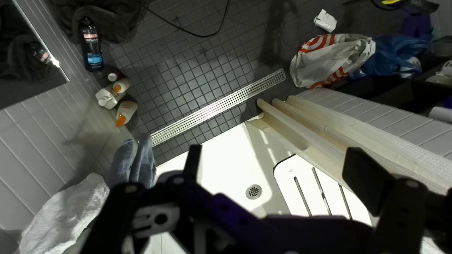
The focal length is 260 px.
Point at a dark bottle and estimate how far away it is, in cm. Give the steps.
Pixel: (91, 51)
Opposite edges: (85, 17), (95, 70)
Span in pixels = sqrt((95 - 85)**2 + (70 - 17)**2) = 54 px
True span ~ 23.3 cm
Depth = focal length * true span / span in pixels = 260 * 23.3 / 54 = 112.2 cm
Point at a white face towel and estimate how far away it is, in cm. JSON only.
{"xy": [40, 241], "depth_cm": 46.4}
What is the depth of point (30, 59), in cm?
103.3
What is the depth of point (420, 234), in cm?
7.9
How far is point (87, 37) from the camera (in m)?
1.067
